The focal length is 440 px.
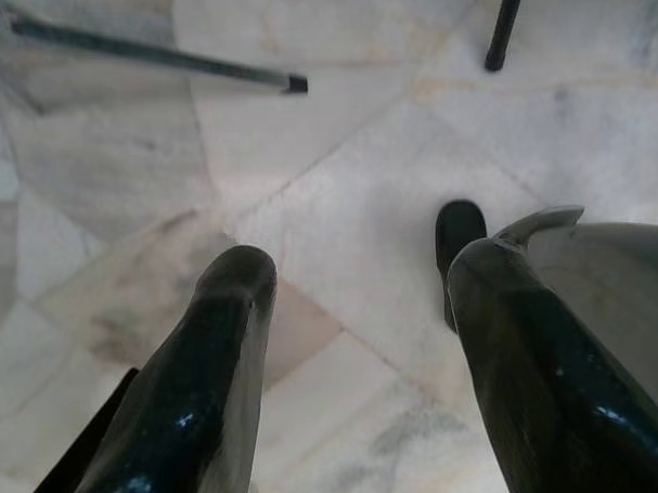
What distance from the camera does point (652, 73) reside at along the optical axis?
0.55m

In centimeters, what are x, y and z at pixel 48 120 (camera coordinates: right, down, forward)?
(-40.7, -18.2, 63.3)

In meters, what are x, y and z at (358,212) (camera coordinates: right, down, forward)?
(0.041, -0.047, 0.610)

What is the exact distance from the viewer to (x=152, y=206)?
63.4 cm

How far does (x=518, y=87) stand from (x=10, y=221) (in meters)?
0.76

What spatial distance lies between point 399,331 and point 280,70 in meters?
0.40

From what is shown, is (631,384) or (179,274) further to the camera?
(179,274)

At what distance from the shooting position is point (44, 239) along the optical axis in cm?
66.1

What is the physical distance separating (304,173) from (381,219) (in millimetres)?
124

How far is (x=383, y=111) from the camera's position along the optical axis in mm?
589

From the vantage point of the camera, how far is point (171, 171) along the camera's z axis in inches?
24.55

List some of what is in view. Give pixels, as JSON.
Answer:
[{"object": "thin metal stand leg", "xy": [156, 56]}]

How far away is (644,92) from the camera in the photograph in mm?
557

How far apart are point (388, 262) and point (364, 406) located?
0.21 metres

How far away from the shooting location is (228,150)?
611 millimetres

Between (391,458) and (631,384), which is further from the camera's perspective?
(391,458)

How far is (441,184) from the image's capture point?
595mm
